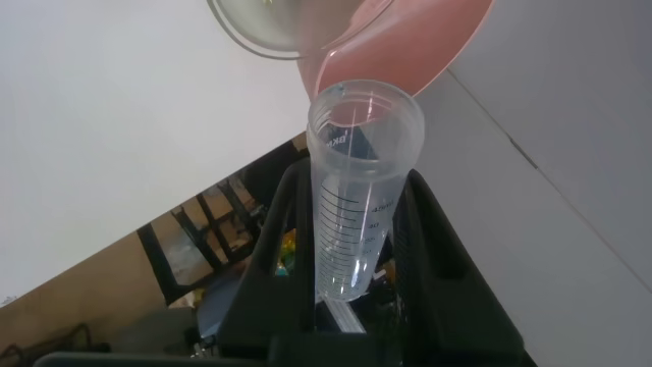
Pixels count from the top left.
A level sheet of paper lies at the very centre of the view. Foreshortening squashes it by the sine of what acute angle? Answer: 17°
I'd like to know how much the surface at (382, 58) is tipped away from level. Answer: 64°
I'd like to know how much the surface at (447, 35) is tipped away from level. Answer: 71°
